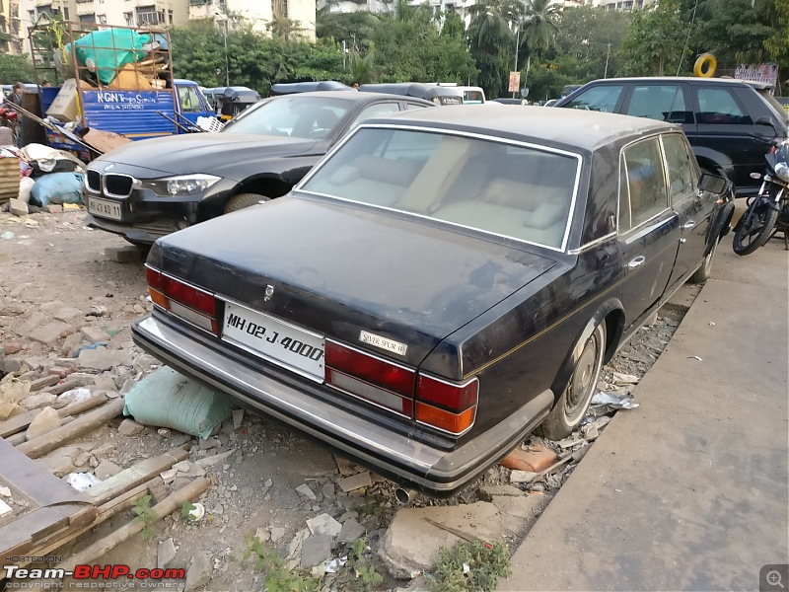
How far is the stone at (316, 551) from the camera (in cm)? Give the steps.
Opposite edges: (309, 535), (309, 568)
True span: about 13.5 cm
Apparent span = 568 - 535 = 33 px
Focal length: about 580 px
Distance = focal length * true span / apparent span = 580 * 13.5 / 33 = 237.3 cm
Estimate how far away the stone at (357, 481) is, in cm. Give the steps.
Opposite edges: (339, 487), (371, 477)
True span: about 15.4 cm
Apparent span = sqrt((371 - 339)^2 + (487 - 477)^2) = 34 px
Distance = focal length * true span / apparent span = 580 * 15.4 / 34 = 262.7 cm
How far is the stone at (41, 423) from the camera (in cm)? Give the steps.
Opposite edges: (25, 433), (60, 417)
True span: about 19.2 cm
Apparent span = sqrt((60 - 25)^2 + (433 - 417)^2) = 38 px
Distance = focal length * true span / apparent span = 580 * 19.2 / 38 = 293.1 cm
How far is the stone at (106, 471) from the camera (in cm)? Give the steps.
Opposite edges: (96, 477), (118, 465)
True span: about 12.0 cm
Apparent span = sqrt((118 - 96)^2 + (477 - 465)^2) = 25 px
Distance = focal length * true span / apparent span = 580 * 12.0 / 25 = 278.4 cm
